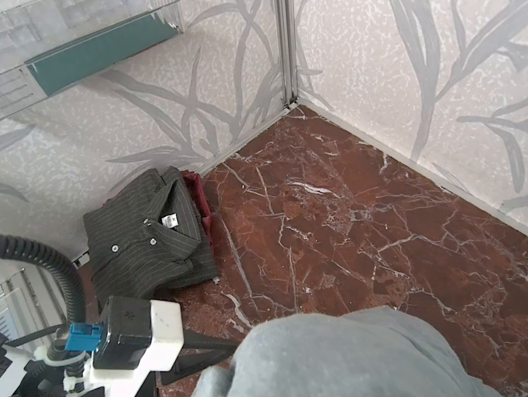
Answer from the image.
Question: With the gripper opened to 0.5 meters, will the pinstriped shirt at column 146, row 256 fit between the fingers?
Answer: Yes

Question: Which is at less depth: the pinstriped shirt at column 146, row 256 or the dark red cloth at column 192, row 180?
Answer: pinstriped shirt

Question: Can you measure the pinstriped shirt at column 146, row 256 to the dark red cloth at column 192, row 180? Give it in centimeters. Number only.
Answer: 20.5

